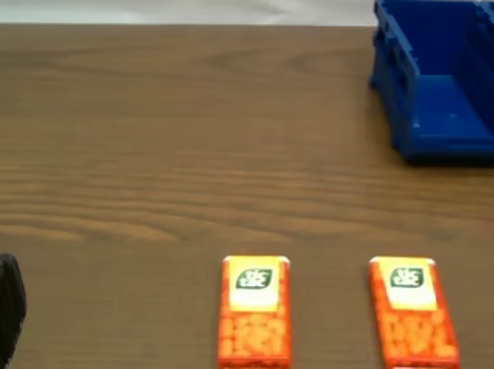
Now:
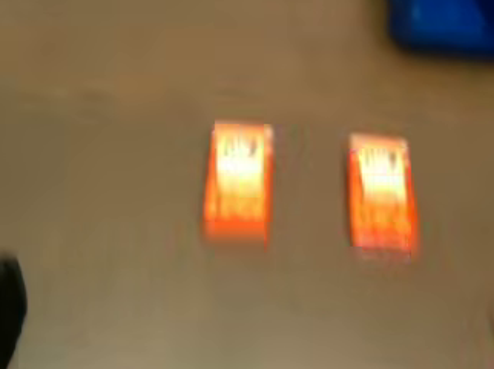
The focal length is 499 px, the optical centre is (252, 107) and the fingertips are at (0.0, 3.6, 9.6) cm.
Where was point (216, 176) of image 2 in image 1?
[230, 309]
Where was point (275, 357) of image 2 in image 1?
out of view
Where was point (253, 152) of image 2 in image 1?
[268, 279]
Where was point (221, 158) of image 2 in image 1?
[234, 289]
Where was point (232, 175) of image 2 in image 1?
[246, 306]
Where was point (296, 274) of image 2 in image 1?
out of view
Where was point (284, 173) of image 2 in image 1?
[303, 300]
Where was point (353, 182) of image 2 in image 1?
[379, 302]
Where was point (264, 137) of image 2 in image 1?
[278, 264]
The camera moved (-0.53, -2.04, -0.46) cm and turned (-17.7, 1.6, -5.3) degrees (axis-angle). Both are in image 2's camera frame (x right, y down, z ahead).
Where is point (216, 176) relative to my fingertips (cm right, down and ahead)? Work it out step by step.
Same point in image 1: (230, 309)
Lens distortion: small
Without the rotation = (230, 309) rotated by (17.7, -1.6, 5.3) degrees = (207, 142)
Disparity in y = 142 − 176 = -34 px
Pixels from centre = 142 − 107 = 35 px
Depth = (focal length × move down − pixels from centre × move ahead) ÷ disparity = (499 × (-2.04) − 35 × (-0.46)) ÷ (-34) = (-1017.96 − (-16.1)) ÷ (-34) = -1001.86 ÷ (-34) = 29.5 cm
Right of the camera = (x − centre x) × depth ÷ focal length = (216 − 252) × 29.5 ÷ 499 = -2.1 cm
Down from the camera = (y − centre y) × depth ÷ focal length = (176 − 107) × 29.5 ÷ 499 = 4.1 cm
Offset = (right, down, depth) − fingertips = (-2.1, 4.1, 29.5) − (0.0, 3.6, 9.6) = (-2.1, 0.5, 19.9) cm
Between the fingers? no
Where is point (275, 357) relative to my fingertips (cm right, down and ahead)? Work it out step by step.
Same point in image 1: out of view, so can't triangulate
Depth ≈ 24.1 cm
Right of the camera = (x − centre x) × depth ÷ focal length = (275 − 252) × 24.1 ÷ 499 = 1.1 cm
Down from the camera = (y − centre y) × depth ÷ focal length = (357 − 107) × 24.1 ÷ 499 = 12.1 cm
Offset = (right, down, depth) − fingertips = (1.1, 12.1, 24.1) − (0.0, 3.6, 9.6) = (1.1, 8.5, 14.5) cm
Between the fingers? no
